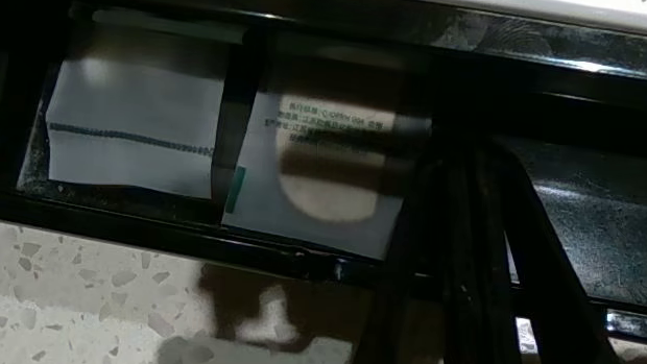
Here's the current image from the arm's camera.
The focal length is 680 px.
The direct distance between the surface at (296, 200) and the square packet at pixel (327, 176) works out to 9mm.
The direct distance between the surface at (86, 104) and the surface at (359, 242) works out to 66mm.
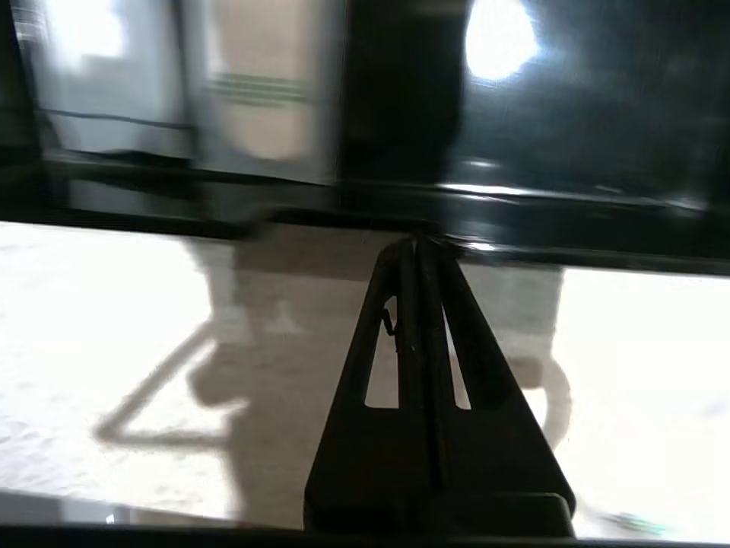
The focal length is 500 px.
The direct distance between the surface at (601, 495) and the surface at (677, 416) works out to 41mm.
The direct distance between the surface at (701, 288) and the surface at (621, 508) works out to 89mm.
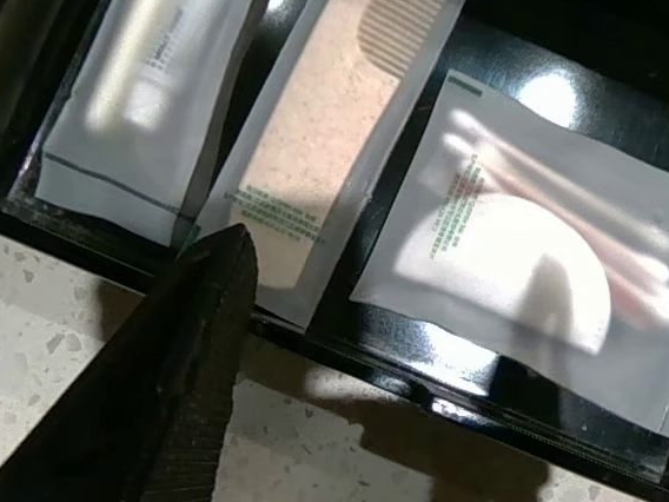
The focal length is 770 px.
The direct distance between the comb packet at pixel (336, 110) and the long pale packet at pixel (159, 61) works out to 47mm.
The direct distance between the surface at (540, 348) and the surface at (304, 162) works out to 83mm.
